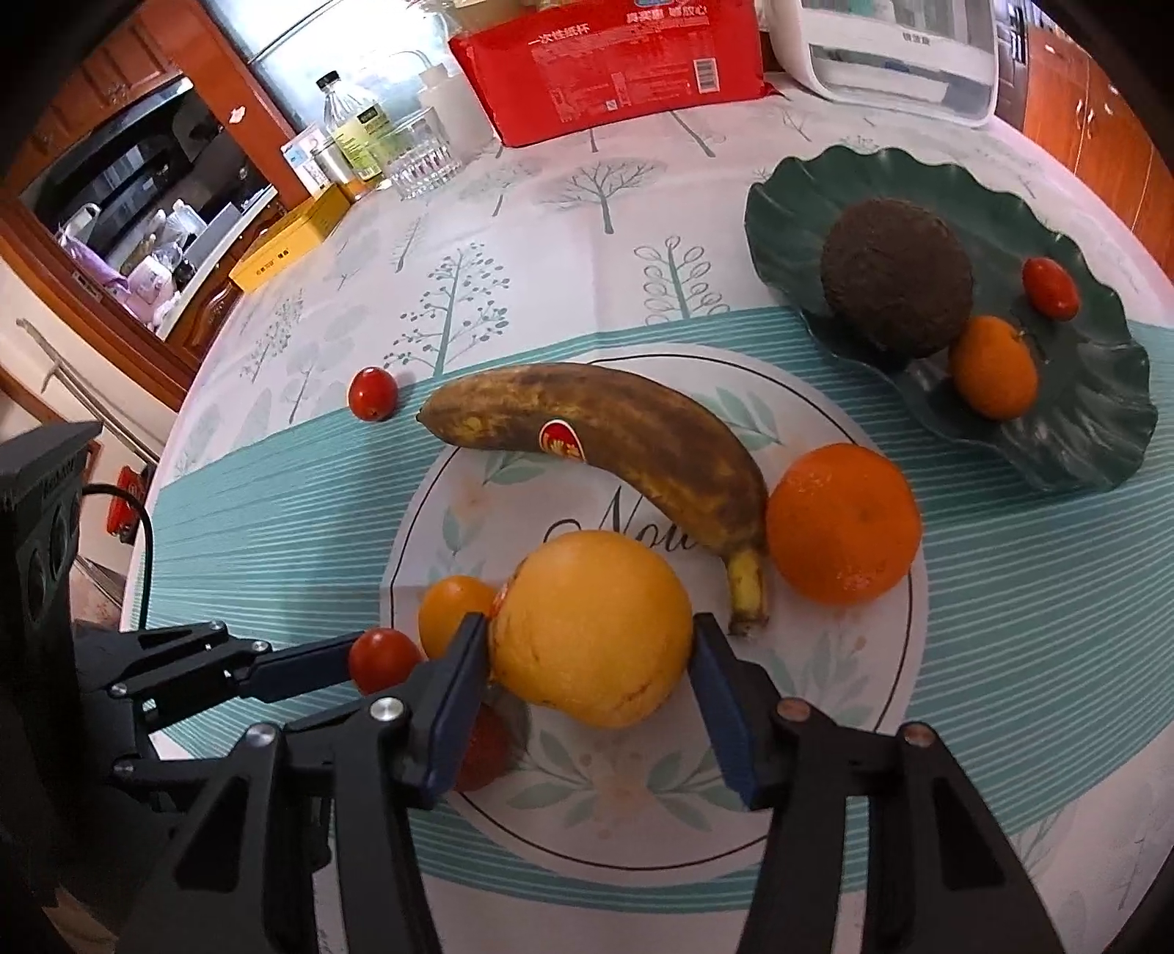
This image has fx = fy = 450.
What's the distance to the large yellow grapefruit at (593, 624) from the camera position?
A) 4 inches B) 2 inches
A)
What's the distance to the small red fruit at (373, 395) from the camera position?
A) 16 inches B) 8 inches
B)
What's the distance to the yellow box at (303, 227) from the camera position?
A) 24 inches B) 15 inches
B)
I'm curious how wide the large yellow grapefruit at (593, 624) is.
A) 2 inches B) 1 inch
A)
